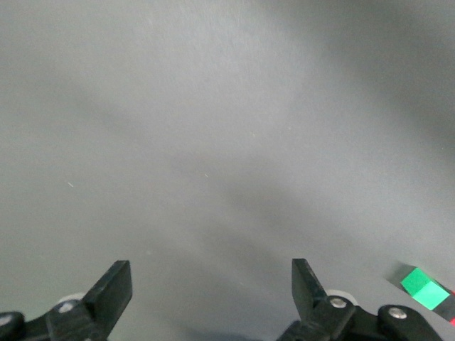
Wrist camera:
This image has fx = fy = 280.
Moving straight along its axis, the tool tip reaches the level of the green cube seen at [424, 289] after 0.223 metres.
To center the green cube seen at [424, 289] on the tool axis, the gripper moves 0.292 metres right and 0.126 metres down.
